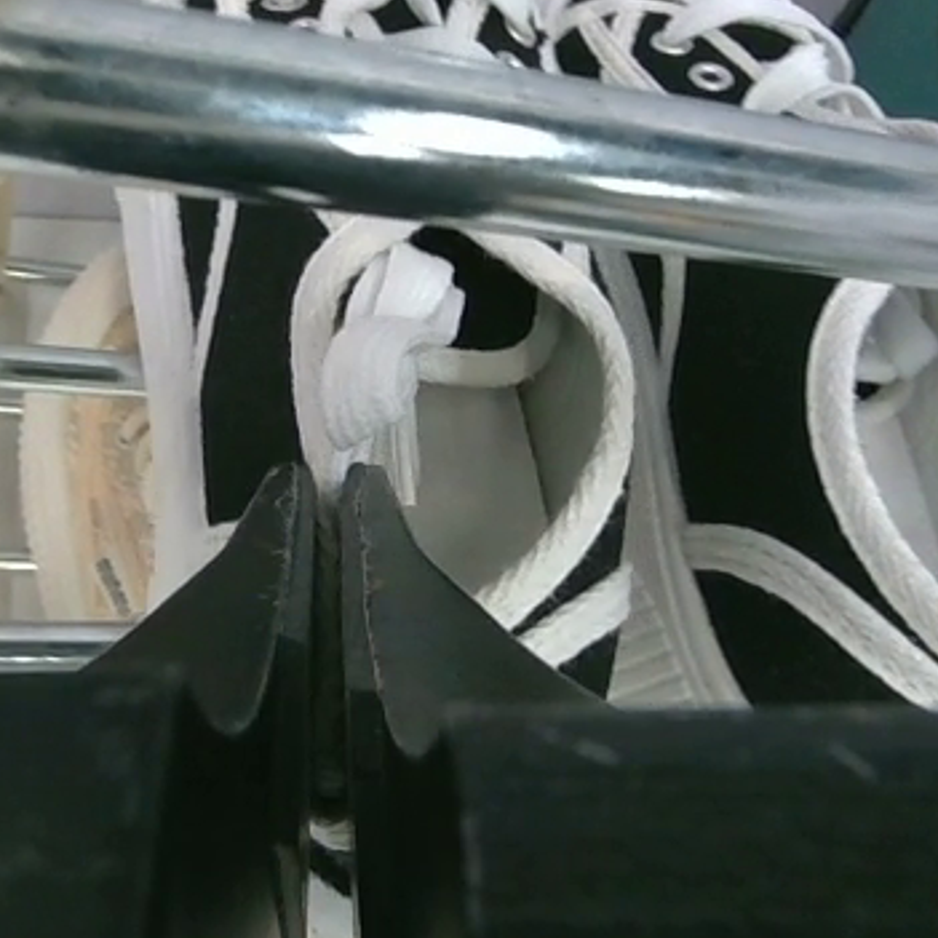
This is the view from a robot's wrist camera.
Answer down or up: on screen, which way is the sneaker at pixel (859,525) from the chrome bar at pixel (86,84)?
Down.

Which side of the image should the chrome bar move toward to become horizontally centred?
Right.

Looking at the image, are the gripper's fingertips to the left or to the right of the sneaker?
Left.

would the sneaker travel farther from the camera or closer to it on its way to the chrome bar?
Closer.

